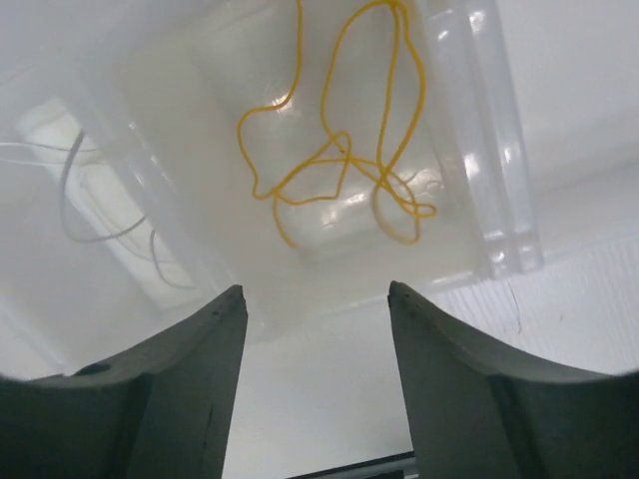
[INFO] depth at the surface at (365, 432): 0.351 m
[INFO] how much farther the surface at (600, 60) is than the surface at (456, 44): 0.061 m
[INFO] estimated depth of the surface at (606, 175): 0.208 m
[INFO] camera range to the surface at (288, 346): 0.300 m
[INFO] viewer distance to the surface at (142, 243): 0.258 m
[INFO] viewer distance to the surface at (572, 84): 0.186 m
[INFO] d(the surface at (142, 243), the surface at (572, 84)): 0.262 m
